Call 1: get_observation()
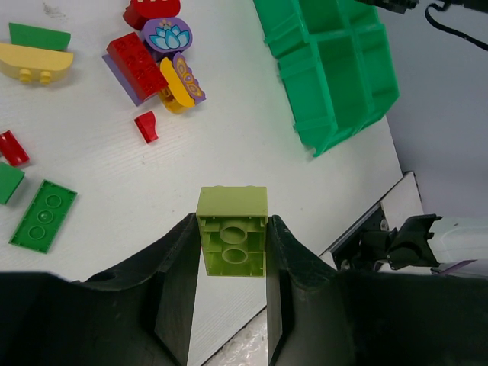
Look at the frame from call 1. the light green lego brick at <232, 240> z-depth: 13.9 centimetres
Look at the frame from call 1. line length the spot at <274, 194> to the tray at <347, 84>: 23.9 centimetres
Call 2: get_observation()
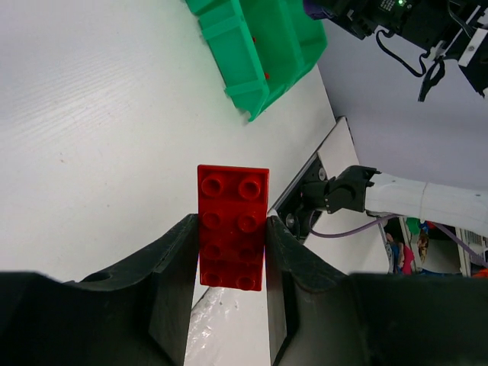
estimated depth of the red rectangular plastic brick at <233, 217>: 13.1 centimetres
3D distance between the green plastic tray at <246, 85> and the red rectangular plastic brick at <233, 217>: 35.6 centimetres
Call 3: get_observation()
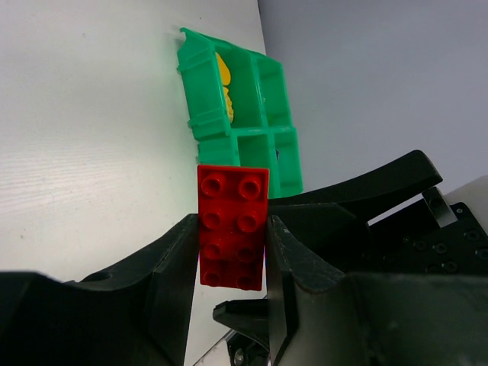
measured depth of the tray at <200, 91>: 46.7 centimetres
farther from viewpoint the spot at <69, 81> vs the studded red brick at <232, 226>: the spot at <69, 81>
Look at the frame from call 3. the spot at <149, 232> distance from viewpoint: 40.8 centimetres
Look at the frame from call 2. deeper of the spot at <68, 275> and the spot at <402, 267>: the spot at <402, 267>
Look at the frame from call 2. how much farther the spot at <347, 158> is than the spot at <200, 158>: 36.5 centimetres
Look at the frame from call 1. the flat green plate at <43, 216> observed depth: 27.7 centimetres
